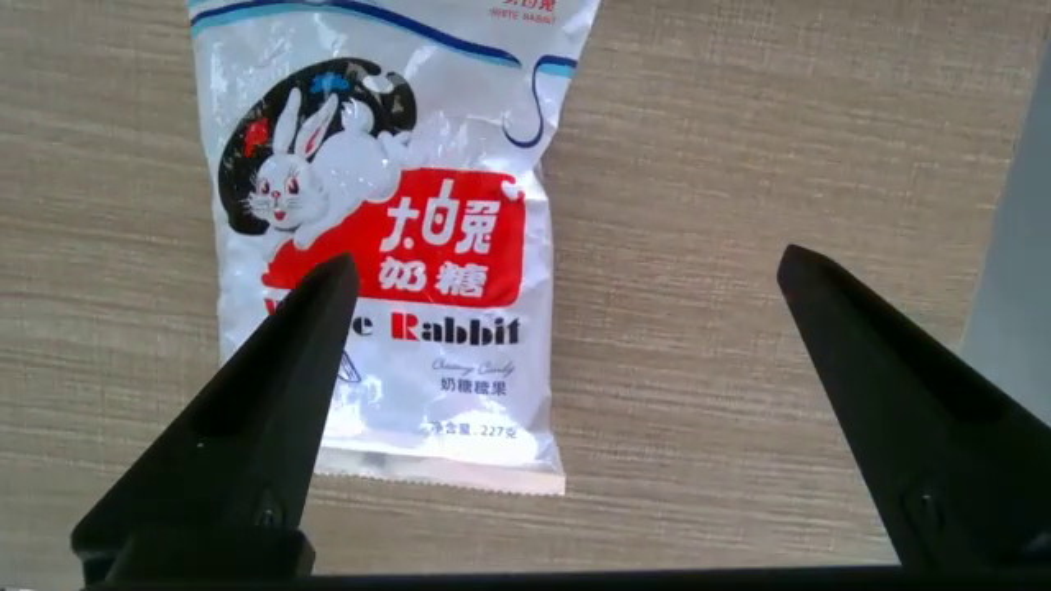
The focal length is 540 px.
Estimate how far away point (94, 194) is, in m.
0.20
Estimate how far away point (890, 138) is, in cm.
19.7
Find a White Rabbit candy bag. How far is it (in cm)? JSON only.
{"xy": [381, 100], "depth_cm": 16.0}
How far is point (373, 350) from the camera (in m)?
0.18
